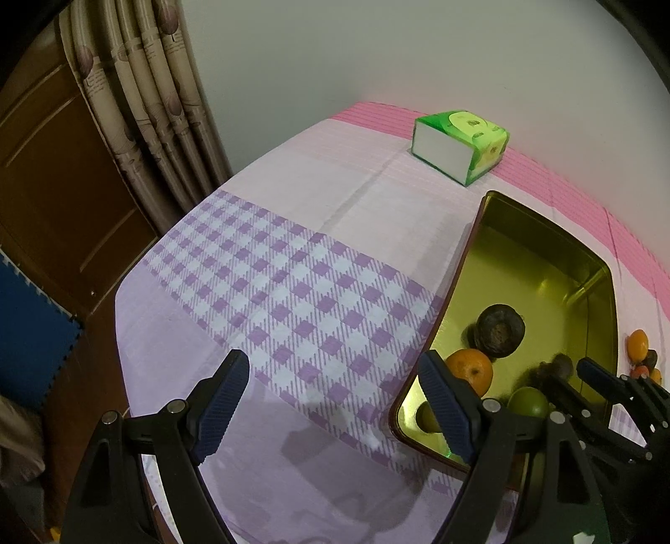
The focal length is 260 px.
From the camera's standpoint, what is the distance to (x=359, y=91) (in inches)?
18.12

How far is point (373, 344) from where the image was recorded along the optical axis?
7.35 inches

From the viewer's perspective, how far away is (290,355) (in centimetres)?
18.5

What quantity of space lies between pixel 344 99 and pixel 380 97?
94 mm

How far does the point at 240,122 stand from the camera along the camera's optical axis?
743 millimetres

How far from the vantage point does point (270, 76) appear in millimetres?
530

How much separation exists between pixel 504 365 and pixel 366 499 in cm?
14.6

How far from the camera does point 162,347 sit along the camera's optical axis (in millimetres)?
191

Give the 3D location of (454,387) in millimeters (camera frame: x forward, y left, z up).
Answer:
(79, -43, -37)

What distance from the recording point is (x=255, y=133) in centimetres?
75.6

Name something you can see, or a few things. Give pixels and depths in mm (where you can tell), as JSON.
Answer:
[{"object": "white wall", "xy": [377, 55]}, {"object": "checked purple-and-pink tablecloth", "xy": [318, 260], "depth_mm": 231}]

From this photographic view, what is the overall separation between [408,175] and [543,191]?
0.778ft

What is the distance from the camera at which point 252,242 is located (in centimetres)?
24.8

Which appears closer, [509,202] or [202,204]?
[509,202]

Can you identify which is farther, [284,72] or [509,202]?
[284,72]

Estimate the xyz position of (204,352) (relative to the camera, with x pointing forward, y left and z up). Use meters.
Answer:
(0.188, 0.106, -0.056)

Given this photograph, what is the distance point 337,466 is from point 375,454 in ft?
0.087

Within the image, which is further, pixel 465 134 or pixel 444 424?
pixel 465 134
